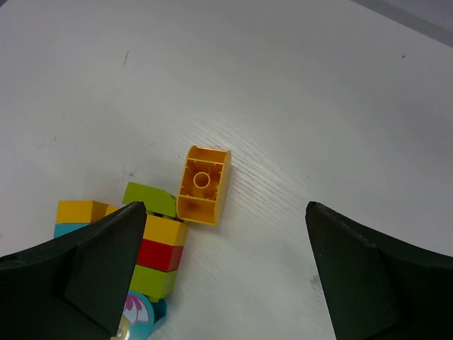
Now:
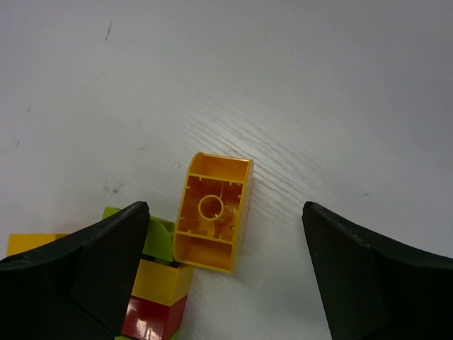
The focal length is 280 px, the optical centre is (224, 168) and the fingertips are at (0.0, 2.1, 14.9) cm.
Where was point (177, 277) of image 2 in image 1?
[178, 226]
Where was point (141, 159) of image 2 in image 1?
[150, 152]
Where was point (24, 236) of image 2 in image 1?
[69, 202]
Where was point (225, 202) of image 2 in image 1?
[211, 176]
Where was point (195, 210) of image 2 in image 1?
[191, 181]
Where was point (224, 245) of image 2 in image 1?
[210, 204]
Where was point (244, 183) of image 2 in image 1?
[224, 164]
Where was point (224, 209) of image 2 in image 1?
[210, 181]
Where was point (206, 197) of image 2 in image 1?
[198, 174]
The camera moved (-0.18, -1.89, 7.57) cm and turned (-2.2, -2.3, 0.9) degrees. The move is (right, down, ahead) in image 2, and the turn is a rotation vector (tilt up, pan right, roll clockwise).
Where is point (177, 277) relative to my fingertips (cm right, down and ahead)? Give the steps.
Same point in image 1: (178, 226)
Lens distortion: small
Without the rotation = (178, 226) rotated by (2.2, 2.3, -0.9) degrees = (191, 215)
Disparity in y = 215 - 277 = -62 px
Pixels from centre = 215 - 168 = 47 px
Depth = (focal length * move down - pixels from centre * move ahead) / disparity = (280 * (-1.89) - 47 * 7.57) / (-62) = (-529.2 - 355.79) / (-62) = -884.99 / (-62) = 14.3 cm
Right of the camera = (x - centre x) * depth / focal length = (177 - 224) * 14.3 / 280 = -2.4 cm
Down from the camera = (y - centre y) * depth / focal length = (277 - 168) * 14.3 / 280 = 5.6 cm
Offset = (right, down, depth) - fingertips = (-2.4, 5.6, 14.3) - (0.0, 2.1, 14.9) = (-2.4, 3.5, -0.6) cm
If I closed now, would that point be between the fingertips? maybe
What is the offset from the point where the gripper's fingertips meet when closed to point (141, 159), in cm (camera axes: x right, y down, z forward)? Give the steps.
Same point in image 1: (150, 152)
Lens distortion: small, but the parallax is too slight for a reliable depth
Estimated depth ≈ 19.6 cm
Right of the camera = (x - centre x) * depth / focal length = (141 - 224) * 19.6 / 280 = -5.8 cm
Down from the camera = (y - centre y) * depth / focal length = (159 - 168) * 19.6 / 280 = -0.6 cm
Offset = (right, down, depth) - fingertips = (-5.8, -0.6, 19.6) - (0.0, 2.1, 14.9) = (-5.8, -2.7, 4.7) cm
If I closed now, would that point be between the fingertips? no
